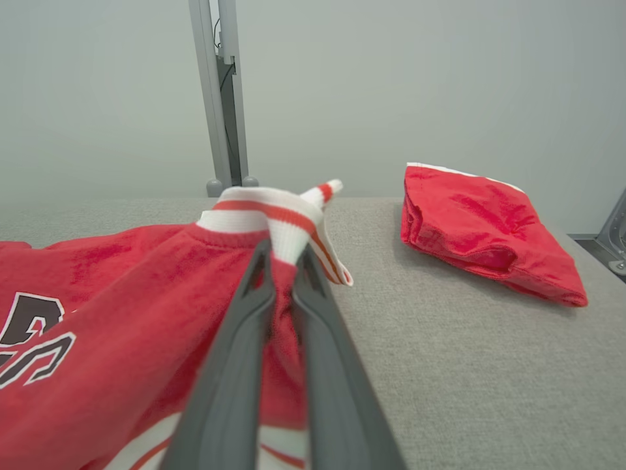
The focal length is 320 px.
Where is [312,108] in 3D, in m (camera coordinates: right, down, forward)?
(-0.003, -0.271, 0.679)

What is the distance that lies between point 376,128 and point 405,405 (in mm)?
616

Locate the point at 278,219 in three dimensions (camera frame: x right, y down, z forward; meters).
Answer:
(-0.011, -0.005, 0.099)

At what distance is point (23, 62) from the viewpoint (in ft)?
1.852

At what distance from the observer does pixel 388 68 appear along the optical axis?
2.109 feet

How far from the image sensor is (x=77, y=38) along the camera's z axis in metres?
0.554

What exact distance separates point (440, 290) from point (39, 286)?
13.23 inches

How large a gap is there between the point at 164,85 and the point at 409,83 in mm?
499

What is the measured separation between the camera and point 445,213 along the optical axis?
31.6cm

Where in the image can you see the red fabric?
(67,327)

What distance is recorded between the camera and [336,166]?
0.761 metres

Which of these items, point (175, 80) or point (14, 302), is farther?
point (175, 80)

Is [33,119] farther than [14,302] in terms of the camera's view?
Yes

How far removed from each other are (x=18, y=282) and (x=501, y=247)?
1.291 ft

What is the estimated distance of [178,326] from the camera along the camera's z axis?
112mm

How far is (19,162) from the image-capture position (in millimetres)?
677

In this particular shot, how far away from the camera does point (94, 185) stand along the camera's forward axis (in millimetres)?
727

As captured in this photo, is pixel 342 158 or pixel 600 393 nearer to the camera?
pixel 600 393
